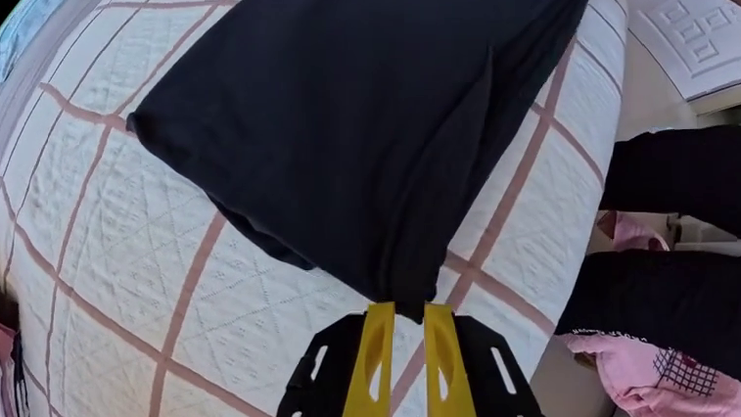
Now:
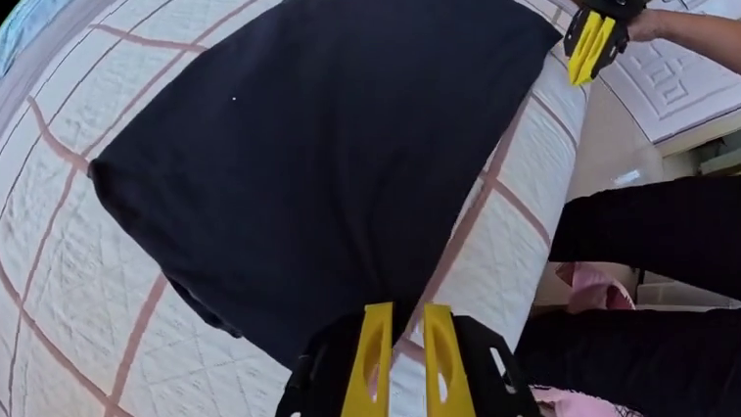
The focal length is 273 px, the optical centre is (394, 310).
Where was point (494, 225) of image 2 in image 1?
[554, 160]
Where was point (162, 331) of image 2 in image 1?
[221, 273]
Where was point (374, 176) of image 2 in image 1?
[437, 108]
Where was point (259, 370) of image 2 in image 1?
[330, 304]
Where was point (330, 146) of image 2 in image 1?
[390, 79]
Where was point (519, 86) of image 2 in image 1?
[562, 32]
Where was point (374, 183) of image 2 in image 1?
[438, 114]
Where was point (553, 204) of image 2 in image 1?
[605, 142]
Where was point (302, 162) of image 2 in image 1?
[364, 95]
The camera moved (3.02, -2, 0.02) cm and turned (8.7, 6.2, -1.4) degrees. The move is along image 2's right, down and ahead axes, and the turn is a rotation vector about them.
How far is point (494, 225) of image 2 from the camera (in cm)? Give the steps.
Match in image 1: (554, 160)
Lens distortion: too large to triangulate
Estimated depth ≈ 22.3 cm
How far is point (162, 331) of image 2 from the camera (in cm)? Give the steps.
Match in image 1: (221, 273)
Lens distortion: too large to triangulate
Estimated depth ≈ 15.6 cm
